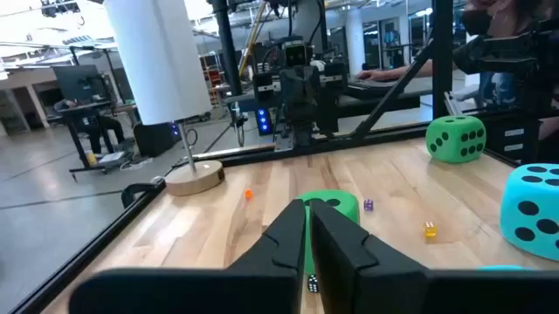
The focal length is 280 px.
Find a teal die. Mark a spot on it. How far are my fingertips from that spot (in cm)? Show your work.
Where the fingertips would meet: at (308, 208), depth ≈ 11.0 cm
Teal die: at (530, 196), depth ≈ 28.9 cm
Forward = object depth − fingertip depth = 28.9 − 11.0 = 17.9 cm
Right of the fingertips ≈ 24.7 cm
Down from the fingertips ≈ 2.0 cm
Straight-line distance = √(forward² + right² + down²) = √(17.9² + 24.7² + 2.0²) = 30.6 cm
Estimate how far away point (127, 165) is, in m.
4.293
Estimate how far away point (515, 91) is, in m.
0.740
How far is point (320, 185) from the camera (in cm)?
56.8
